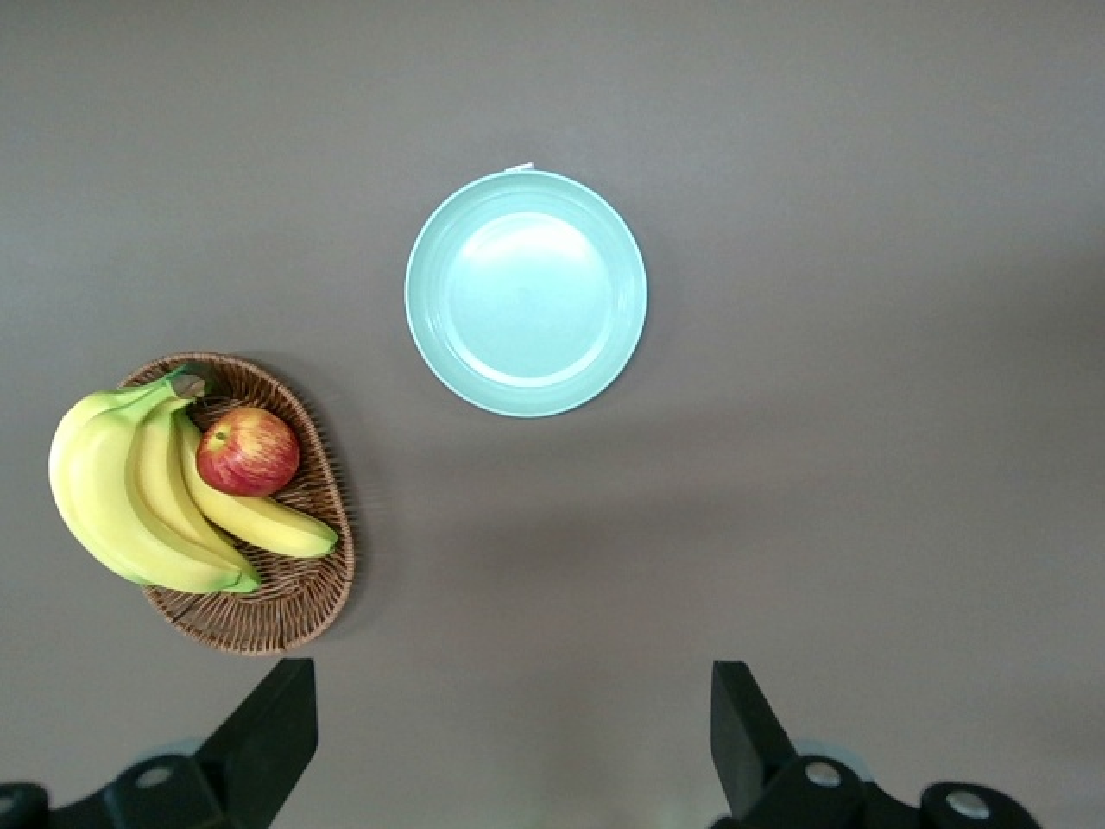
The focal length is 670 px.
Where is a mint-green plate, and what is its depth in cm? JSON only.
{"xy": [527, 292], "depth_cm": 56.4}
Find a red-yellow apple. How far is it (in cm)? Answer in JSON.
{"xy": [247, 456], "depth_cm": 53.4}
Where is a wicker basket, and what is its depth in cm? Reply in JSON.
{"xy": [301, 596], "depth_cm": 62.0}
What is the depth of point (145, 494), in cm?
52.4
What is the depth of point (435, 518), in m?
0.609
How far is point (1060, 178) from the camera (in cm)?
53.3
